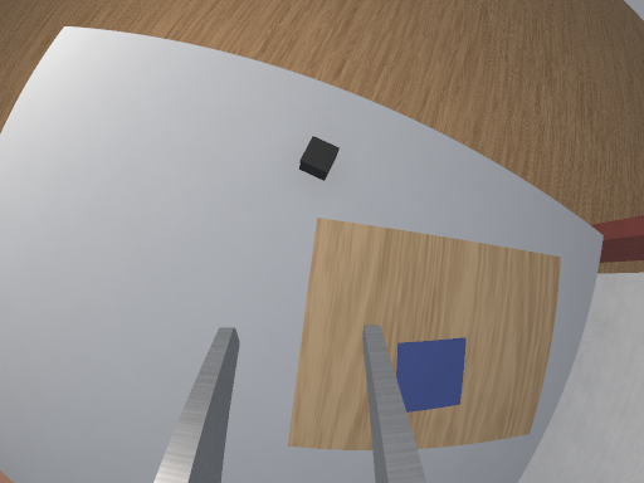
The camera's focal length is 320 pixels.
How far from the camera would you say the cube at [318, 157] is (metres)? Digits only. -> 0.344
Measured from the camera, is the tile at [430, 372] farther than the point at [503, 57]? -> No
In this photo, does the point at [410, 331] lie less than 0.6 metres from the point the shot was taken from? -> Yes
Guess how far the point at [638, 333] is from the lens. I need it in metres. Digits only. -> 0.419
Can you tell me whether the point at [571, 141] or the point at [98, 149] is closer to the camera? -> point at [98, 149]
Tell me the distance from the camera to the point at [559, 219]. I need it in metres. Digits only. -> 0.404
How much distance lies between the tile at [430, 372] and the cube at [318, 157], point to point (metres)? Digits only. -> 0.295
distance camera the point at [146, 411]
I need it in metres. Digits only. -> 0.330
